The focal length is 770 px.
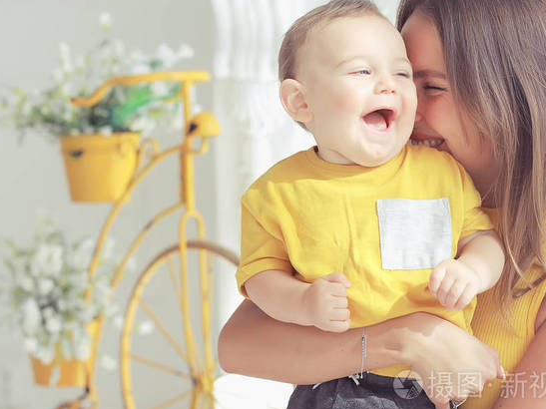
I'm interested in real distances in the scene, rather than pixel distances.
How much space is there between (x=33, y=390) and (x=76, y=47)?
1.45 metres

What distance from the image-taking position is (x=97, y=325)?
2.46 m

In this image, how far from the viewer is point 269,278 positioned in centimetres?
105

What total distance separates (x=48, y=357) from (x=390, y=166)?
163 cm

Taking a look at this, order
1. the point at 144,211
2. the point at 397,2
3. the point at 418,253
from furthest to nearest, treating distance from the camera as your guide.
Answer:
the point at 144,211 → the point at 397,2 → the point at 418,253

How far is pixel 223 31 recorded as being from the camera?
7.60 feet

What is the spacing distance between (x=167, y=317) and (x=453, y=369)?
2.03m

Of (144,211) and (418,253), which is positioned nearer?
(418,253)

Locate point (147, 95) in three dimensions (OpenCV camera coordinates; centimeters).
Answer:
(-37, -32, 226)

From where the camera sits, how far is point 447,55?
3.64ft

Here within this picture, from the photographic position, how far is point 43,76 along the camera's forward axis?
3038mm

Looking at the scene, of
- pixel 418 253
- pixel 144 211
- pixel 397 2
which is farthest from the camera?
pixel 144 211

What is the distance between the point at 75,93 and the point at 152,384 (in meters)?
1.14

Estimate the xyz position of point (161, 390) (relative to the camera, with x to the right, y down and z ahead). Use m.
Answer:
(-0.43, 0.71, 2.97)

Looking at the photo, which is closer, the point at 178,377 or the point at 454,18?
the point at 454,18

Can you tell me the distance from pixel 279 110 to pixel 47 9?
4.07 ft

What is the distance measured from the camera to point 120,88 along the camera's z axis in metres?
2.28

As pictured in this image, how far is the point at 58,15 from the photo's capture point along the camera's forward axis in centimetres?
299

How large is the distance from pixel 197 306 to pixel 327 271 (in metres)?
1.82

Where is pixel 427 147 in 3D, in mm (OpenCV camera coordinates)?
(224, -83, 1122)

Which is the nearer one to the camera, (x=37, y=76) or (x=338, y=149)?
(x=338, y=149)

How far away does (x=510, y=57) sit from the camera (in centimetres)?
110

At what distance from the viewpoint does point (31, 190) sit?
10.4ft
